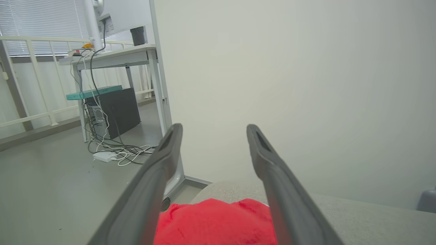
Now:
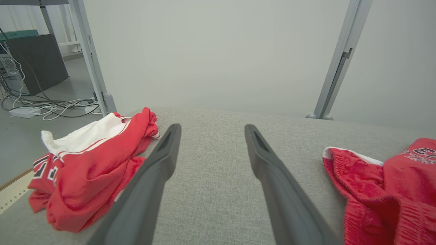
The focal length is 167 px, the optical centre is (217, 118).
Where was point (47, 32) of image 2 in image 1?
[129, 86]
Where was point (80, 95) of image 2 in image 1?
[149, 140]
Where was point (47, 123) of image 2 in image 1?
[121, 168]
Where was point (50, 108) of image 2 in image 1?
[125, 154]
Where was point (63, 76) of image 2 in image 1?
[136, 121]
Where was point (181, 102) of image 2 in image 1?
[248, 162]
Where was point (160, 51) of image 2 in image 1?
[229, 111]
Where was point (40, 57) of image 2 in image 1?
[122, 107]
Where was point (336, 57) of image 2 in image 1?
out of view
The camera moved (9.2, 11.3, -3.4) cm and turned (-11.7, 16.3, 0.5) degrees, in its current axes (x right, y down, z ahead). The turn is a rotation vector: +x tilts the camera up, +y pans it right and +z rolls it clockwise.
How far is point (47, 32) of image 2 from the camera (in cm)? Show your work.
Match in image 1: (129, 86)
Lens distortion: too large to triangulate
Estimated depth ≈ 153.8 cm
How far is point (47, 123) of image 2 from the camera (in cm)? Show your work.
Match in image 1: (121, 168)
Lens distortion: too large to triangulate
Estimated depth ≈ 101.2 cm
